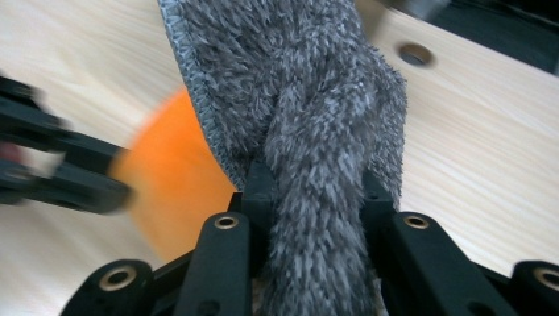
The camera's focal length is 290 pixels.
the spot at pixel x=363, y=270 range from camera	0.07 meters.
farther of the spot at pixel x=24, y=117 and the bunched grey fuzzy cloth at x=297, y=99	The spot at pixel x=24, y=117.
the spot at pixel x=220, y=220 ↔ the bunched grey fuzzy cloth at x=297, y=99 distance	0.05 meters.
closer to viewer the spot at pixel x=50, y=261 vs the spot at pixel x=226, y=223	The spot at pixel x=226, y=223.
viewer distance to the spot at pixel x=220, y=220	0.07 meters.
